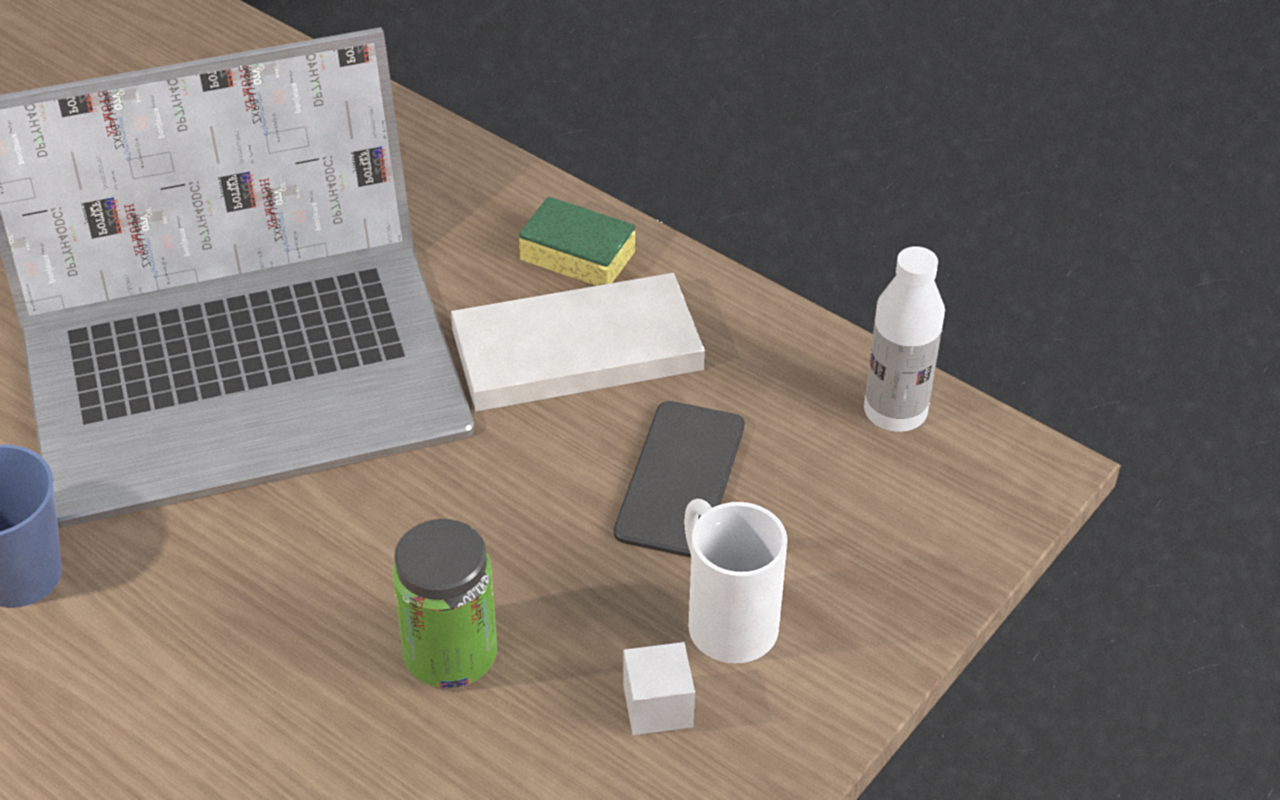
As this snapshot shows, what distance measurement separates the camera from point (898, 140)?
3343 millimetres

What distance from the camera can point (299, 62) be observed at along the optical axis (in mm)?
1631

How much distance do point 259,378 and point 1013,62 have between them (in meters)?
2.155

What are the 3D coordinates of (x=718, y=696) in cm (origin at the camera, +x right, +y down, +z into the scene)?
(5.7, 21.4, 145.0)

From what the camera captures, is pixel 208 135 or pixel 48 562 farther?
pixel 208 135

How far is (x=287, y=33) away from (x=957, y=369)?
1325 millimetres

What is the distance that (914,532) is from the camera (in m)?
1.556

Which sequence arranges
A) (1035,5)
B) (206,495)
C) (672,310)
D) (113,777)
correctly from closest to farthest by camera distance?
(113,777) → (206,495) → (672,310) → (1035,5)

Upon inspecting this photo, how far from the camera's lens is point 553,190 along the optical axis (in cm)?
182.8

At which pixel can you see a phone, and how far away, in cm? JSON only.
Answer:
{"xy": [677, 474], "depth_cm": 158.4}

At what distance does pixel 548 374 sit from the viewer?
5.366 ft

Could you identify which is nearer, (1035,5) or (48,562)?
(48,562)

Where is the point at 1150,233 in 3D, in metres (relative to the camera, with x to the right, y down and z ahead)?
(0.809, -0.264, 3.190)

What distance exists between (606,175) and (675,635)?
187.0cm

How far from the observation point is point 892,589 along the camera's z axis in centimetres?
151.8

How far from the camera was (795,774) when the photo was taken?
4.611 ft

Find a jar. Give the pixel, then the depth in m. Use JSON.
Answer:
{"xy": [445, 603], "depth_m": 1.378}

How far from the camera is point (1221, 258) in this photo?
315.1 cm

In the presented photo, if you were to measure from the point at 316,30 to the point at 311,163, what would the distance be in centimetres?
193.1
